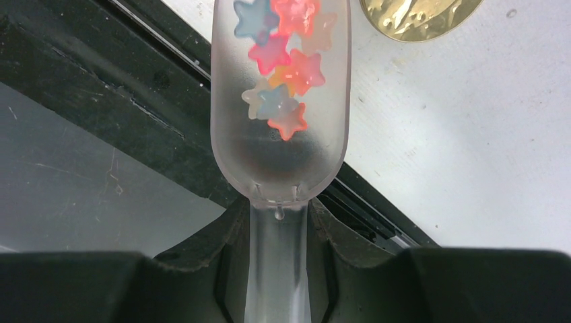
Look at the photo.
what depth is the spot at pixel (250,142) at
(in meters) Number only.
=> 0.121
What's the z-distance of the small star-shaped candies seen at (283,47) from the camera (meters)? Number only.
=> 0.116
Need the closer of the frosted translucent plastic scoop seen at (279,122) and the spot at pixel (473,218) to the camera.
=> frosted translucent plastic scoop seen at (279,122)
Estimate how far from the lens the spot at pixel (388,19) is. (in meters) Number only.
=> 0.202
